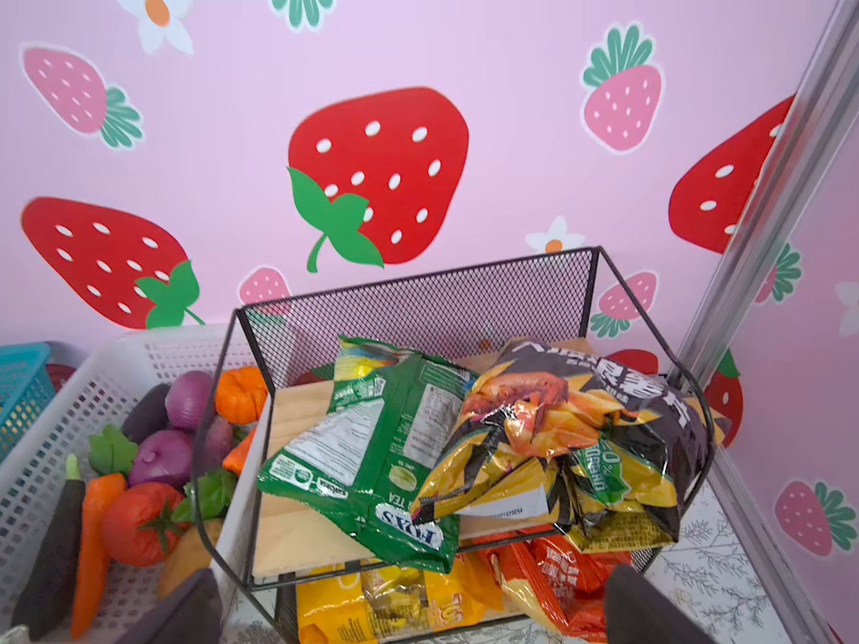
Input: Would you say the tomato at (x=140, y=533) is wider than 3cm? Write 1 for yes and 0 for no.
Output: 1
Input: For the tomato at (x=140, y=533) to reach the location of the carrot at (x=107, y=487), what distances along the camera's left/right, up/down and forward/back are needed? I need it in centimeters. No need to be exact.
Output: left: 6 / up: 3 / forward: 4
